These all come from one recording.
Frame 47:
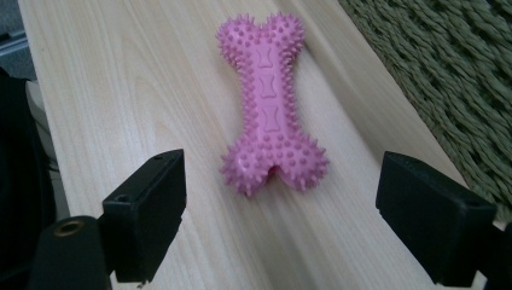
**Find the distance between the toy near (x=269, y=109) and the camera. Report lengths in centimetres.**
About 14.6 cm

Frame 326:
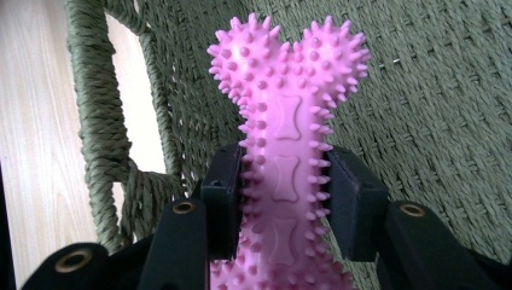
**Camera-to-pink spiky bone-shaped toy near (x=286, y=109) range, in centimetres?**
About 7.3 cm

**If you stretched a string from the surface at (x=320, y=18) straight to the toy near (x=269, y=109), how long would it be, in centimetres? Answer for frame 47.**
About 10.3 cm

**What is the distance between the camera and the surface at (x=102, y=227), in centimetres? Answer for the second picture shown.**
About 7.8 cm

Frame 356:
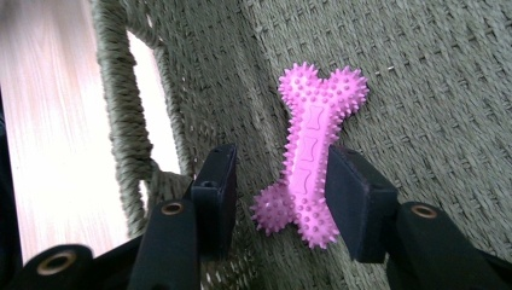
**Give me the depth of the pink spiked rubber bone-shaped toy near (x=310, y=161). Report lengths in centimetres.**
About 16.1 cm

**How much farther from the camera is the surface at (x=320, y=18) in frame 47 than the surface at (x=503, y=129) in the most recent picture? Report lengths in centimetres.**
3.7 cm

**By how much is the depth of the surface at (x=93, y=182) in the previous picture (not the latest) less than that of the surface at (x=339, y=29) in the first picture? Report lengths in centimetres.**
11.2 cm

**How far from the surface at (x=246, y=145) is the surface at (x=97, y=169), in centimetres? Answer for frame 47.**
About 10.4 cm

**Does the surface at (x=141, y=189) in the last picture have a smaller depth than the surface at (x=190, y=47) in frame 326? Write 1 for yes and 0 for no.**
1

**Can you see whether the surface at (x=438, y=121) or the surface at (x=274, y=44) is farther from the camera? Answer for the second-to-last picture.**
The surface at (x=438, y=121)

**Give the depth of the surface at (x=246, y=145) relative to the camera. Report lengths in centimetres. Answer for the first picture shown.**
About 14.1 cm

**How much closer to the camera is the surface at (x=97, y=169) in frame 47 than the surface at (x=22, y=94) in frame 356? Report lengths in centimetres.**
12.4 cm

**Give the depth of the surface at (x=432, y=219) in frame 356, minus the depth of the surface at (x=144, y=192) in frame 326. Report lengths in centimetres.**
-3.5 cm

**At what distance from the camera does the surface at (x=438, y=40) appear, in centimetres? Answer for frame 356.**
About 18.0 cm

